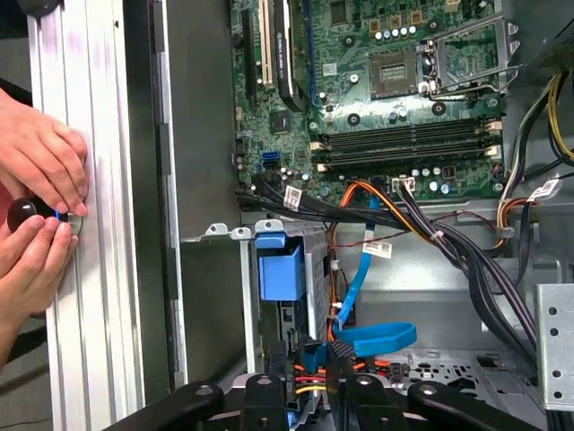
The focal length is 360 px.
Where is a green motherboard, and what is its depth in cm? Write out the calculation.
Position in the image: (334, 111)
Opposite edges: (235, 101), (503, 101)
Apparent span = 503 - 235 = 268 px
Physical span: about 25.0 cm
Distance from the camera = focal length * physical span / apparent span = 360 * 25.0 / 268 = 33.6 cm
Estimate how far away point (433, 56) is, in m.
0.312
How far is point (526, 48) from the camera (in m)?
0.264
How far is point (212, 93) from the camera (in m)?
0.310
